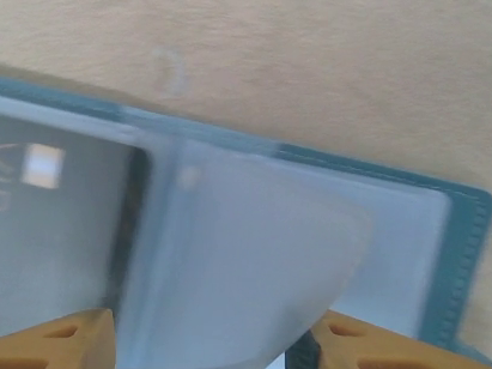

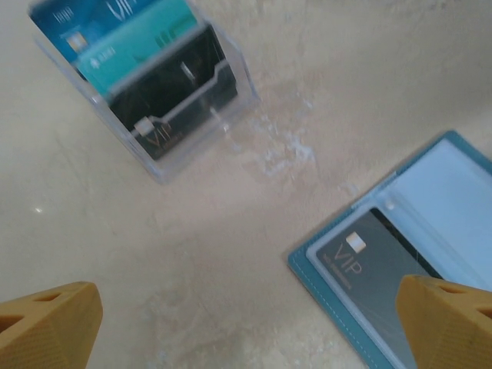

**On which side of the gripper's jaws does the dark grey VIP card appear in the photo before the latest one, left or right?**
left

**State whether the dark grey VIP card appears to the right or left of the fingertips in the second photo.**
right

